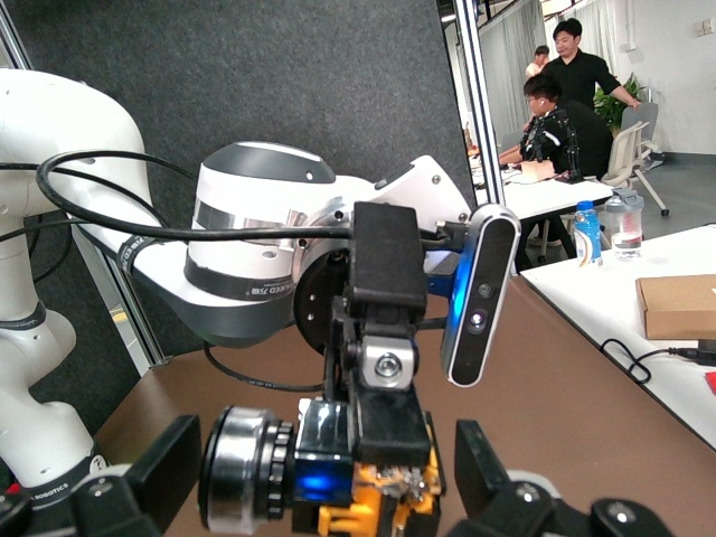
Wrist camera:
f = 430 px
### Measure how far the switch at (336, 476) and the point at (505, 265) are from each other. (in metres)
0.147 m.

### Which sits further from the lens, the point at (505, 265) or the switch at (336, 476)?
The point at (505, 265).

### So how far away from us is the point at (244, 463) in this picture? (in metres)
0.159 m.

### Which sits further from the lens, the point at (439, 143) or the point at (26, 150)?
The point at (439, 143).

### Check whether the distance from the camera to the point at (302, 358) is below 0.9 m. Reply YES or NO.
NO.

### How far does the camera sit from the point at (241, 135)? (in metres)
1.281 m.

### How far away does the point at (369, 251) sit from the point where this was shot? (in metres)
0.208 m.

